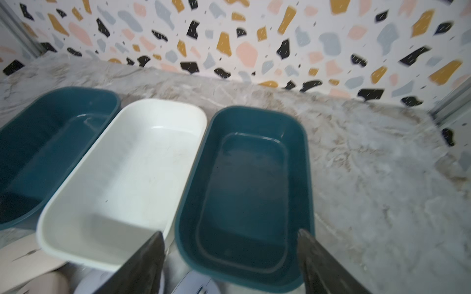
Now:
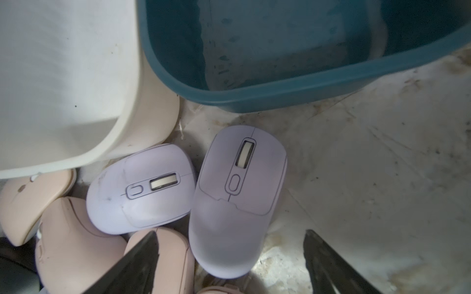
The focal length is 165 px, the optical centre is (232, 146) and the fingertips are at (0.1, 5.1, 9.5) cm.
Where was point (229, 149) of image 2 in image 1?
[192, 289]
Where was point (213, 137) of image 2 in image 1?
[184, 274]
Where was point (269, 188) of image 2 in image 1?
out of view
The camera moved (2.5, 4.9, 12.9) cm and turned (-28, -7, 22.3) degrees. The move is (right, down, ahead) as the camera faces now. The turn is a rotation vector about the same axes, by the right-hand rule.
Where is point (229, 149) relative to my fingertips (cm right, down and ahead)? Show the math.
Same point in image 1: (192, 289)
Lens distortion: small, but non-square pixels can throw off triangulation
Estimated depth ≈ 11.0 cm
Right of the camera = (x − centre x) × depth / focal length = (229 − 232) × 11.0 / 165 = -0.2 cm
Down from the camera = (y − centre y) × depth / focal length = (149 − 146) × 11.0 / 165 = 0.2 cm
Offset = (right, down, depth) − fingertips = (-0.2, 0.2, 11.0) − (0.1, 5.1, 9.5) = (-0.3, -4.9, 1.5) cm
Between the fingers? no
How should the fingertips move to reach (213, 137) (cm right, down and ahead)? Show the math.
Same point in image 1: (184, 274)
Lens distortion: small, but non-square pixels can throw off triangulation
Estimated depth ≈ 14.7 cm
Right of the camera = (x − centre x) × depth / focal length = (213 − 232) × 14.7 / 165 = -1.7 cm
Down from the camera = (y − centre y) × depth / focal length = (137 − 146) × 14.7 / 165 = -0.8 cm
Offset = (right, down, depth) − fingertips = (-1.7, -0.8, 14.7) − (0.1, 5.1, 9.5) = (-1.8, -5.9, 5.2) cm
Between the fingers? no
